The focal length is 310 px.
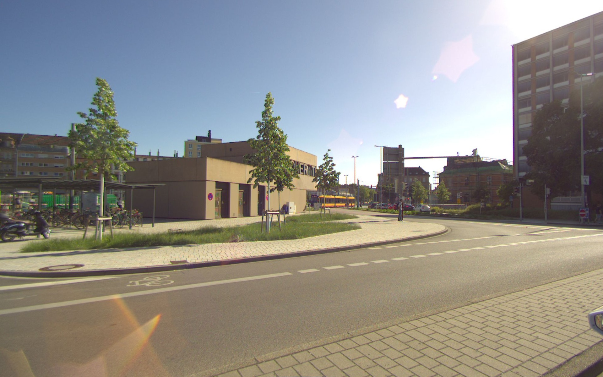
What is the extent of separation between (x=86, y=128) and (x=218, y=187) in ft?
46.3

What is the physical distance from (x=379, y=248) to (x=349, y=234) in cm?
317

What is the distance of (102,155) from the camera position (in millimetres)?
11513

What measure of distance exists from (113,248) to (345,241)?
729cm

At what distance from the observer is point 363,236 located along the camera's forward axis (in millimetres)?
11727

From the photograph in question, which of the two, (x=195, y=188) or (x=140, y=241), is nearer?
(x=140, y=241)

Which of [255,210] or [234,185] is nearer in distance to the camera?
[234,185]

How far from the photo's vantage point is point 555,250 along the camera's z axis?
877cm

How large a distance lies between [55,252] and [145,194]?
18.2m

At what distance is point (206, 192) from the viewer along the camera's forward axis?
2298cm

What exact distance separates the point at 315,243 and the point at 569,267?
20.2ft

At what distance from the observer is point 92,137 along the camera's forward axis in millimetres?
10697

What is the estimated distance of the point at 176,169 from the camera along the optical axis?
24.3 m

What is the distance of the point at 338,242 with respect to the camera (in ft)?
32.6

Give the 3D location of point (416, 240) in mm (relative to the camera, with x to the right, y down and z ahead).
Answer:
(4114, 1738, 11267)

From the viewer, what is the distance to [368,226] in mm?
17341

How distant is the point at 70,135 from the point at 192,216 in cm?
1289

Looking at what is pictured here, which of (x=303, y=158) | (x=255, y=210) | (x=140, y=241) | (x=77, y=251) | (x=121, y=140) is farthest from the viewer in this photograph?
(x=303, y=158)

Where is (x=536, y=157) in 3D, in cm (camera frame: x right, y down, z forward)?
(3394, -468, 4505)

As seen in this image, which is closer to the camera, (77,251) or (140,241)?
(77,251)

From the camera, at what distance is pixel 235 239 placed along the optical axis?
11410 mm

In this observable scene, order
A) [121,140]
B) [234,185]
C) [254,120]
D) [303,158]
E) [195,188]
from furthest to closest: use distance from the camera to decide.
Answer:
1. [303,158]
2. [234,185]
3. [195,188]
4. [254,120]
5. [121,140]

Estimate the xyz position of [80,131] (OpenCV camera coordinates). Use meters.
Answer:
(-7.86, -2.01, 10.88)
